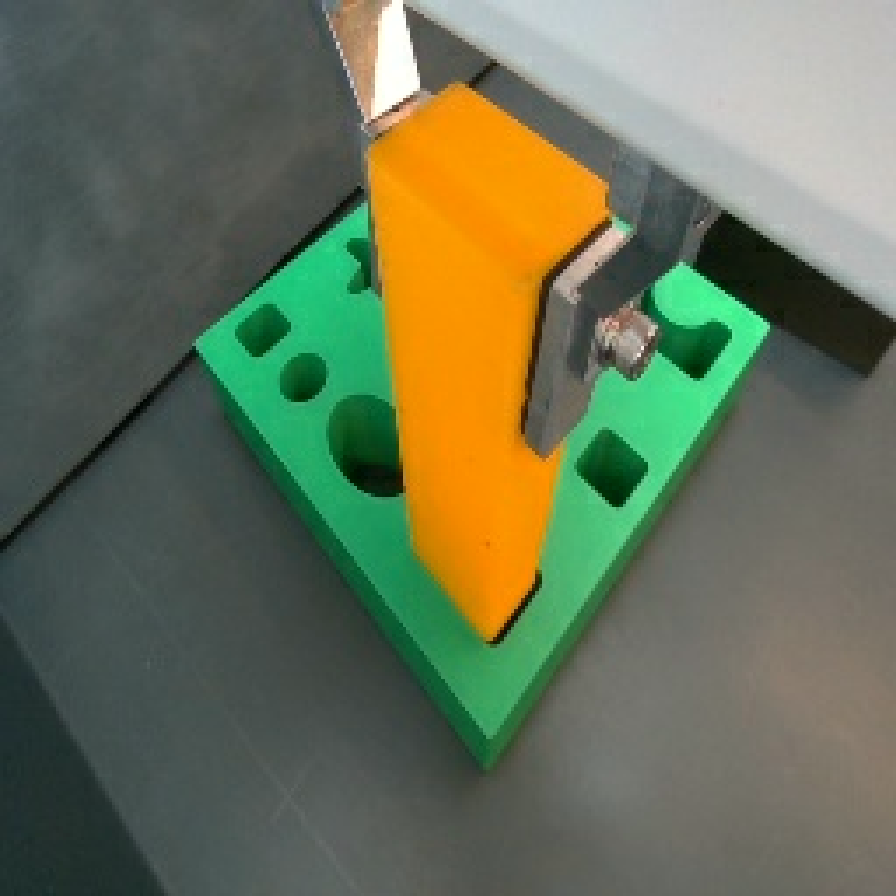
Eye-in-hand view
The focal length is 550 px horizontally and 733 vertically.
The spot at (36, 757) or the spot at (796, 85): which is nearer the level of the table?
The spot at (36, 757).
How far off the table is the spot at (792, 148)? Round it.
23 centimeters.
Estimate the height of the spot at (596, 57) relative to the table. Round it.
23 centimeters.
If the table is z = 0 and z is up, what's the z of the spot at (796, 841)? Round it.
0 centimeters.
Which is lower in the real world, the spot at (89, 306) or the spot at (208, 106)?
The spot at (89, 306).
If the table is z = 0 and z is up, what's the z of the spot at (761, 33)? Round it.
24 centimeters.
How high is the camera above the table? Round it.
27 centimeters.
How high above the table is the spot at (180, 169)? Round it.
6 centimeters.
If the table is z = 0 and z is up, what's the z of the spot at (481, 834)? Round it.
0 centimeters.
